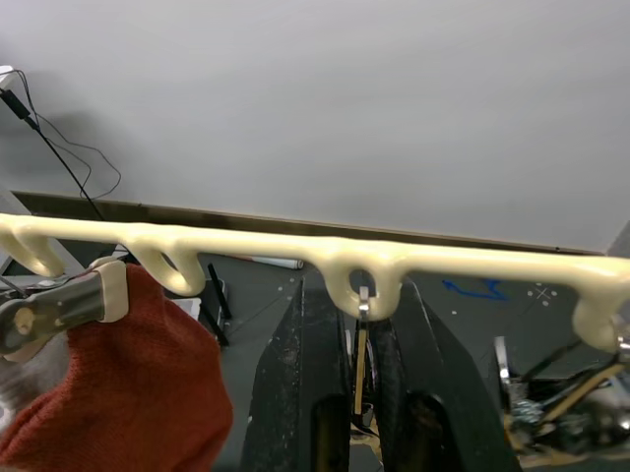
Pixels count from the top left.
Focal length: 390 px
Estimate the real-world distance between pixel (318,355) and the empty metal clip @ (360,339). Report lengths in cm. 1.2 cm.
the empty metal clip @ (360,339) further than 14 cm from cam No.
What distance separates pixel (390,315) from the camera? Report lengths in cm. 7.3 cm.
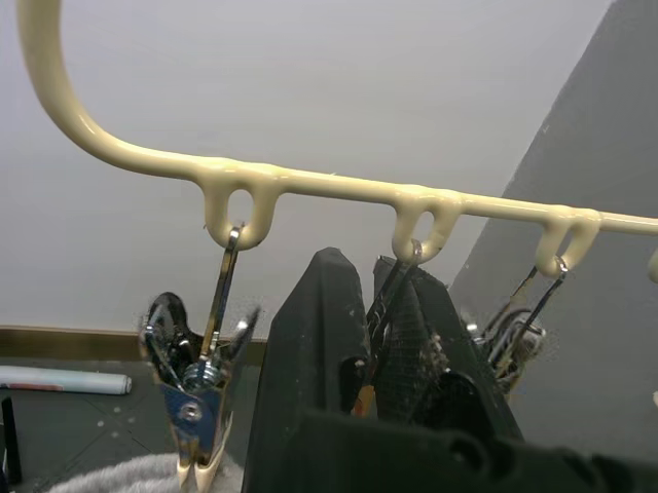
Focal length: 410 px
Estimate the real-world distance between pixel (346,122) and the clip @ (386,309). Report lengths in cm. 57.9 cm.
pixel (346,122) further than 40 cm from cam Yes.
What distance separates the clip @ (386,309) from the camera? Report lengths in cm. 8.7 cm.
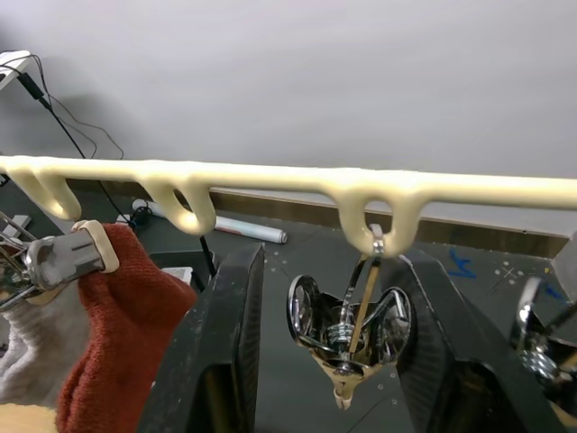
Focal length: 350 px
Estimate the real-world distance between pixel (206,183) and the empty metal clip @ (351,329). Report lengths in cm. 5.4 cm.
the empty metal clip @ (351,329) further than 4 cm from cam Yes.
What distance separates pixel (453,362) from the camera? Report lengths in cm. 6.0 cm.
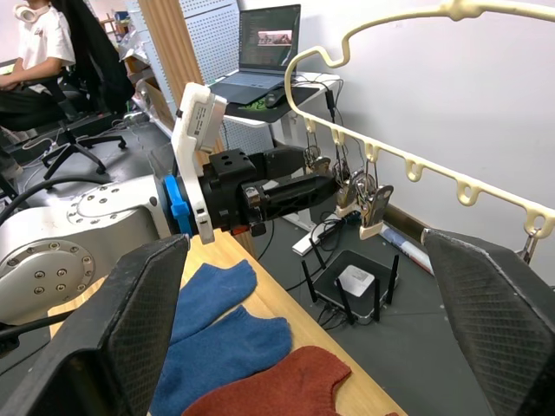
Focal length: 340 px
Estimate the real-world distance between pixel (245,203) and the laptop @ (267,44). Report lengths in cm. 115.6 cm.
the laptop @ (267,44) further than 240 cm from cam No.
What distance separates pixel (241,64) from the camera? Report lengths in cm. 135.6 cm.
